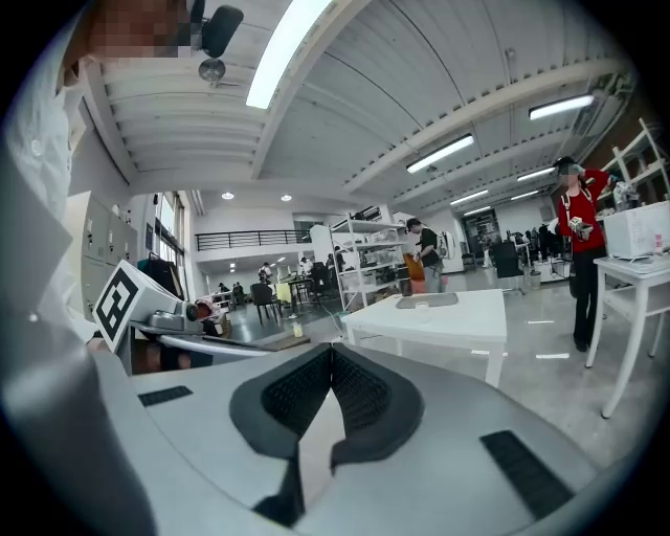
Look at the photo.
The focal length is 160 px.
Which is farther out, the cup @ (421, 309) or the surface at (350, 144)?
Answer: The surface at (350, 144), by depth.
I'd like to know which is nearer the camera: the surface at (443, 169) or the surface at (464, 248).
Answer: I'd say the surface at (443, 169).
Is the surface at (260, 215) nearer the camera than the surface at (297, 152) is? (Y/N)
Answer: N
